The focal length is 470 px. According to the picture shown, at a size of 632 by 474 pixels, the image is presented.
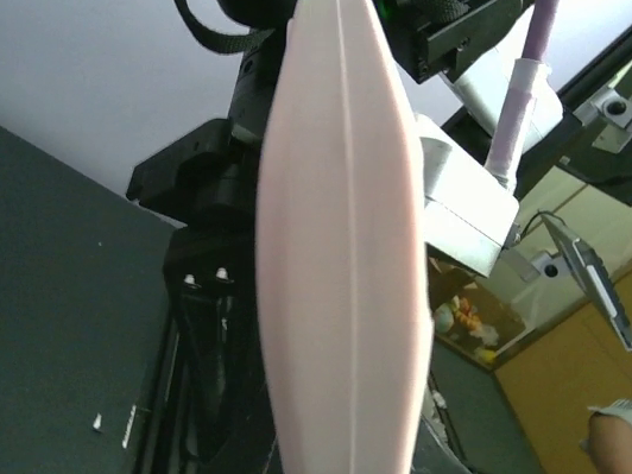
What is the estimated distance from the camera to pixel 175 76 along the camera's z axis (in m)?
0.649

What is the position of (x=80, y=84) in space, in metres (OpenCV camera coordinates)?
(-0.322, -0.208, 0.640)

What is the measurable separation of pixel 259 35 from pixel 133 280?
1.463ft

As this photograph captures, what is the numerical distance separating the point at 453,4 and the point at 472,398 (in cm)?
320.1

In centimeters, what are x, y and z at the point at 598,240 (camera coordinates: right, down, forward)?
(190.3, 2.5, 306.4)

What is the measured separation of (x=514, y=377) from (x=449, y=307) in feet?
2.689

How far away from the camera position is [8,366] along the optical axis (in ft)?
1.312

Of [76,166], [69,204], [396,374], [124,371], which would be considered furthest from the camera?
[76,166]

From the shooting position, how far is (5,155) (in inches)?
22.23

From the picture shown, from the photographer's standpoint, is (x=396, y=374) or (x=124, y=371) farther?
(x=124, y=371)

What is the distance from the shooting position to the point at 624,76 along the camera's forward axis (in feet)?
2.553

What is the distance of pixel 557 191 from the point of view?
109.06 inches

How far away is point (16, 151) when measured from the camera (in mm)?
581

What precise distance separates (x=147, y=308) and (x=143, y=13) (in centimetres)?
37.6

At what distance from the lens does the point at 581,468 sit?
280.1cm

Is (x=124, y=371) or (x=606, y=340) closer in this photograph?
(x=124, y=371)

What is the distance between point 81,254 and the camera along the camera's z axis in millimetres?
542

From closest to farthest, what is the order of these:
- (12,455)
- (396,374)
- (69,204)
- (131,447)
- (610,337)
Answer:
1. (396,374)
2. (12,455)
3. (131,447)
4. (69,204)
5. (610,337)

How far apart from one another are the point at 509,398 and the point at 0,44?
370.2 cm

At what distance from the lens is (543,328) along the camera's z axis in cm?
356.2

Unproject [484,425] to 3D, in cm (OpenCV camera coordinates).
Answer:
(103.6, 116.4, 284.3)

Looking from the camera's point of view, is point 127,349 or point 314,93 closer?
point 314,93

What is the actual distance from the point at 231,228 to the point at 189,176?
23 mm
